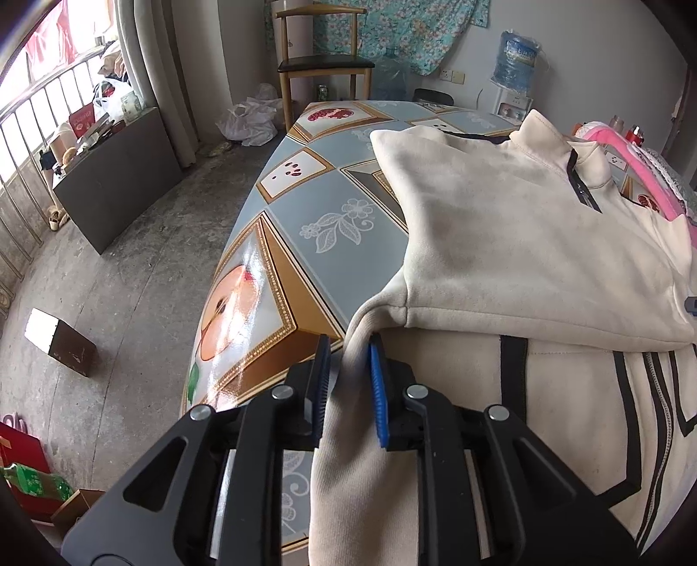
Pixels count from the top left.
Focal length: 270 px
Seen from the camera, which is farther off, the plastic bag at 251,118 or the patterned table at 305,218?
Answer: The more distant is the plastic bag.
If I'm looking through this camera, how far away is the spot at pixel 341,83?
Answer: About 53.2 inches.
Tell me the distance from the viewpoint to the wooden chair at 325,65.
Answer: I'd estimate 33.7 inches.
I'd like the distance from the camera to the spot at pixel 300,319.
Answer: Estimated at 5.5 inches.
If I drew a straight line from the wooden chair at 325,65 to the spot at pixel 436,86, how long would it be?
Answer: Straight line: 36.7 inches.
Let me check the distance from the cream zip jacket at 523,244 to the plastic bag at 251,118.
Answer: It's about 54.6 inches.
